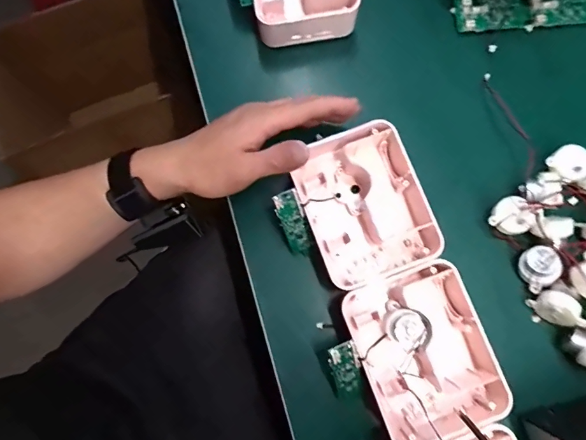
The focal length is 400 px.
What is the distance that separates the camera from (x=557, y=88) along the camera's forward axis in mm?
439

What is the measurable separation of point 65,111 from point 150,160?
870 millimetres

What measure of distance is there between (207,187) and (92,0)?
727 mm

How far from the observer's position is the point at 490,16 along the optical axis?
40.0 cm

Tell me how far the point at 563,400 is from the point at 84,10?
995 millimetres

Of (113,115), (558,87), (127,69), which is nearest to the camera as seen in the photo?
(558,87)

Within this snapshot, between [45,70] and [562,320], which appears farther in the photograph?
[45,70]

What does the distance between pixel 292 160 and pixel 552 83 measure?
1.099ft

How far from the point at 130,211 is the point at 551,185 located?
0.366 metres

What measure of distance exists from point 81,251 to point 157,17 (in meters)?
0.759

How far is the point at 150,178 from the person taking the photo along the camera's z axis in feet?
1.078

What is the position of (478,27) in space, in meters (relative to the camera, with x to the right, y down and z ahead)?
(0.184, -0.191, 0.398)

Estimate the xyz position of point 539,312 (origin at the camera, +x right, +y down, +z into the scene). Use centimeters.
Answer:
(20.6, 7.8, 33.4)

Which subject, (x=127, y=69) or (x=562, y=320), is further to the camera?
(x=127, y=69)

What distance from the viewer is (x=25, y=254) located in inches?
12.90

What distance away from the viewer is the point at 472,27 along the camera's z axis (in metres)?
0.398

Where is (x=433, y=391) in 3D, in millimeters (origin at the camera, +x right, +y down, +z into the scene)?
(119, 145, 340)

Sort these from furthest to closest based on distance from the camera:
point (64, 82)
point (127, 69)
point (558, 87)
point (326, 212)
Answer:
point (127, 69), point (64, 82), point (558, 87), point (326, 212)

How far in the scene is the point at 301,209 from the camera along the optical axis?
1.113ft

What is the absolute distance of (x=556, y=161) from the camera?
35.7 cm

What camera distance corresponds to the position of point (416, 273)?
339mm

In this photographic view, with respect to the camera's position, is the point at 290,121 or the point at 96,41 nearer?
the point at 290,121

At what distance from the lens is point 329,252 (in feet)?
1.194
